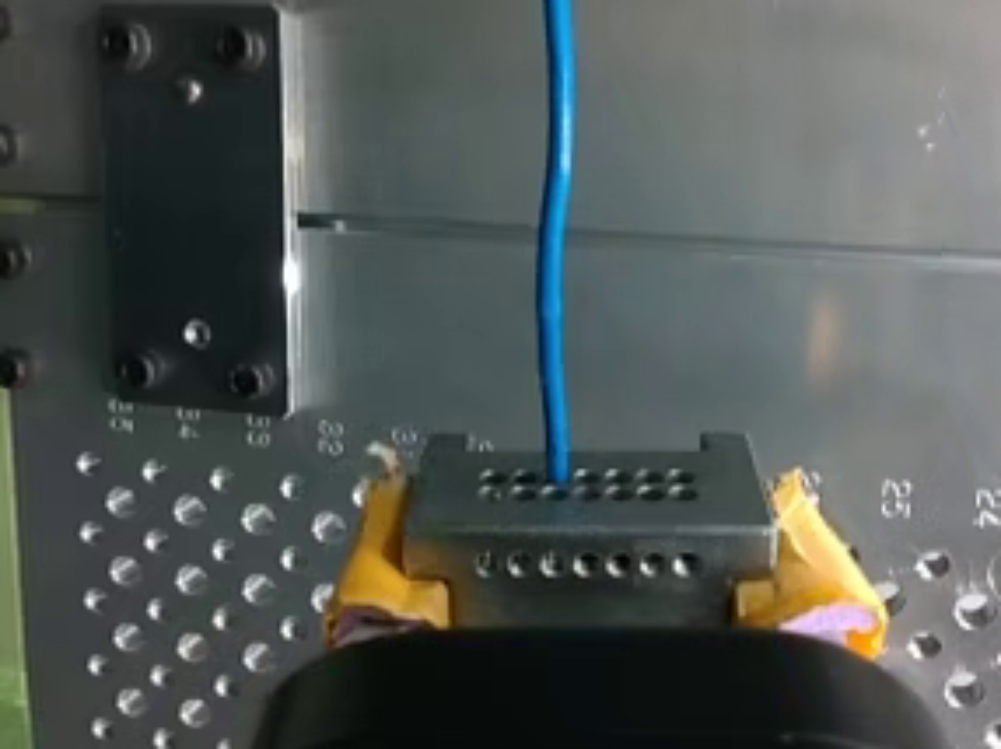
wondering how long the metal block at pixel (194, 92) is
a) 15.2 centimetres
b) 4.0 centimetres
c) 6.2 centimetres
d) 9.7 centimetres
d
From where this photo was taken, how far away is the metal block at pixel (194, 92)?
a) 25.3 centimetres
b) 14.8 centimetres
a
